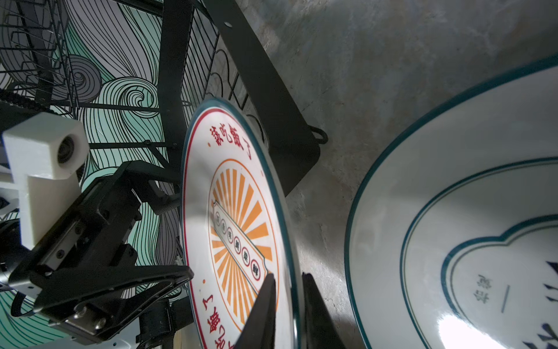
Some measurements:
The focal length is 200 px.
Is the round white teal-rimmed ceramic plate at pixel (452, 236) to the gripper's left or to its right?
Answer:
Right.
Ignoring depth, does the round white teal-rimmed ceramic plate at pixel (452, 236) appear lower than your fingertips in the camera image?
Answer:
No.
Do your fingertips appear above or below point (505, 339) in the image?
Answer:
Above.
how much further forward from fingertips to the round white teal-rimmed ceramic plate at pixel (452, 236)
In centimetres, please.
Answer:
Approx. 2.7cm.
